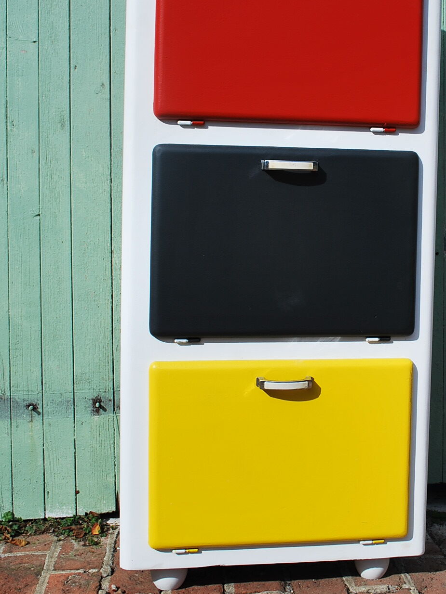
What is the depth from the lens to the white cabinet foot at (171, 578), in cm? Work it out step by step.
Opposite edges: (150, 575), (187, 574)
Real size across the line of sight ≈ 7.1 cm
Size in pixels = √((187 - 150)² + (575 - 574)²) = 37 px
Focal length ≈ 860 px
Depth = focal length × real size / size in pixels = 860 × 7.1 / 37 = 165.0 cm
